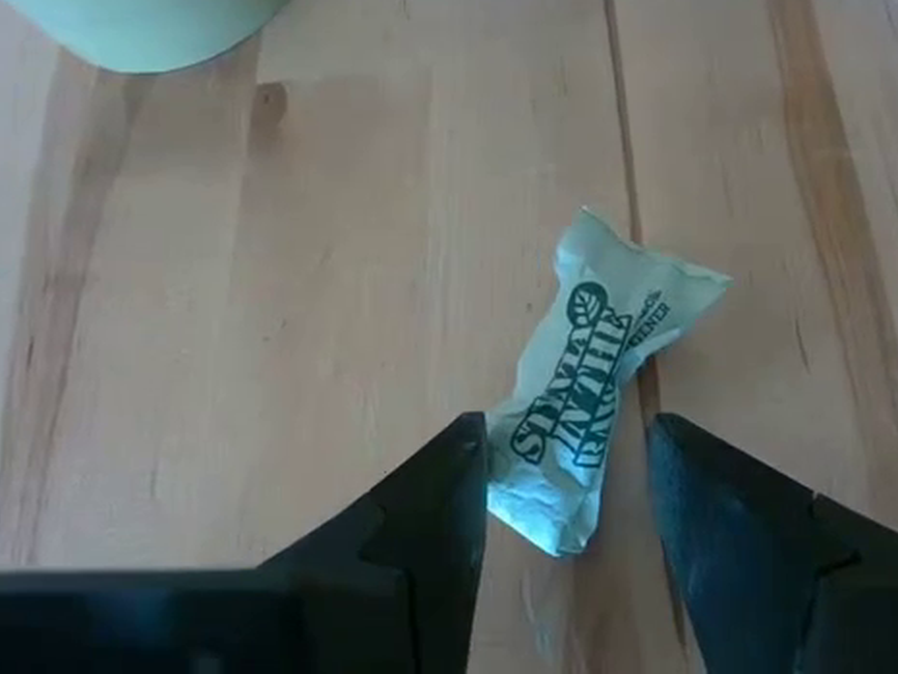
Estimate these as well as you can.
Move the end effector until it points at the small pale packet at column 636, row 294 — how far in each direction, sideways and vertical? Give it in centimetres.
Answer:
right by 1.1 centimetres, up by 2.5 centimetres
Give me the depth of the small pale packet. Give it in centimetres.
Answer:
10.7 centimetres
